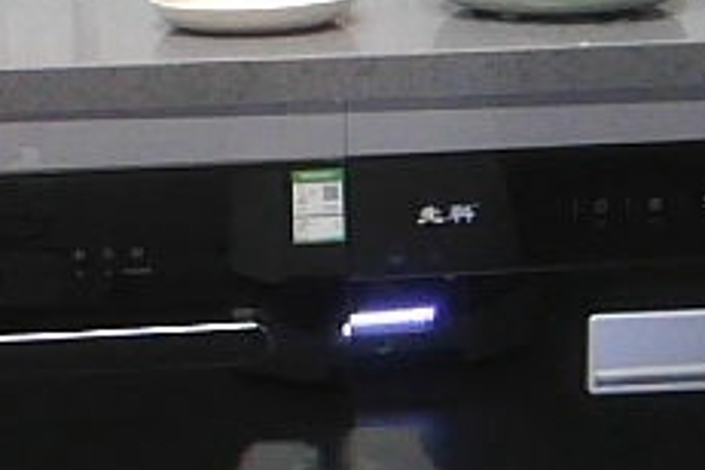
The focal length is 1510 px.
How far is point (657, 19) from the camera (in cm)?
138.7
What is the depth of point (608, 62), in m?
1.279
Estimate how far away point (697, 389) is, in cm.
136.8
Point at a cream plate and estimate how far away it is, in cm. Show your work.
Pixel: (221, 7)
Opposite edges: (154, 6), (349, 6)
Size in the image = 349 - 154 = 195 px
Actual size ≈ 17.9 cm
Distance from the camera = focal length * actual size / size in the image = 1510 * 17.9 / 195 = 138.6 cm
